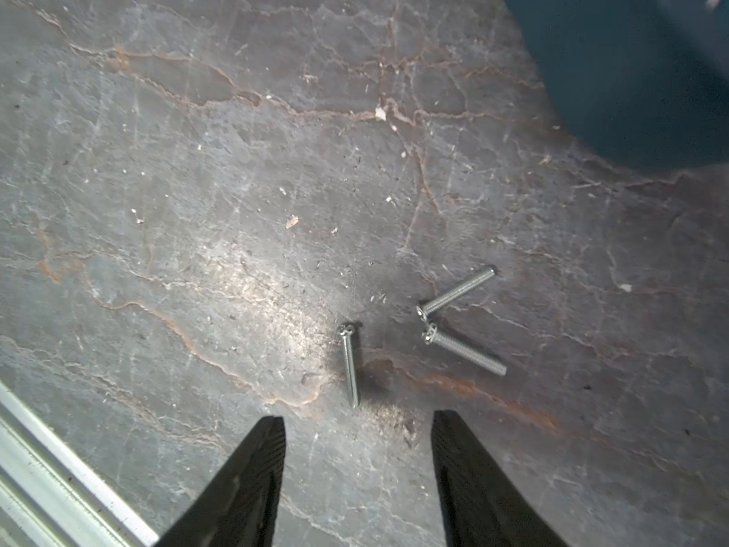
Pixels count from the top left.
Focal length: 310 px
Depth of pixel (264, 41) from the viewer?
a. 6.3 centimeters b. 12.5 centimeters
b

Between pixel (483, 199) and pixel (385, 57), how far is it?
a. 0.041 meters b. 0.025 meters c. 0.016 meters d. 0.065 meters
d

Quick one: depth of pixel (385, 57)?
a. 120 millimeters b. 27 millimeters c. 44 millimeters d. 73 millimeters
a

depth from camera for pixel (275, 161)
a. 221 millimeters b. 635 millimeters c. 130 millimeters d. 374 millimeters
c

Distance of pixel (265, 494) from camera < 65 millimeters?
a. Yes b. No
b

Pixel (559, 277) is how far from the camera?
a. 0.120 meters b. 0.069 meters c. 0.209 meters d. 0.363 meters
a

